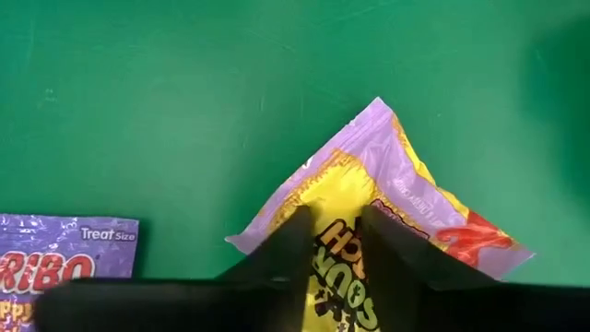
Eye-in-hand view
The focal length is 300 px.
The distance between the lens and the purple Haribo packet at (x=56, y=258) is 8.4 centimeters.
The spot at (x=309, y=200) has a depth from the camera of 9.4 centimeters.
The spot at (x=314, y=260) lies at roughly 9.4 centimeters from the camera.
From the purple Haribo packet at (x=56, y=258) to the spot at (x=272, y=183) it is 6.6 centimeters.
Measured point to point, the spot at (x=309, y=200) and the spot at (x=288, y=41) are 5.5 centimeters apart.
Seen from the camera, the spot at (x=348, y=298) lies at a depth of 9.5 centimeters.
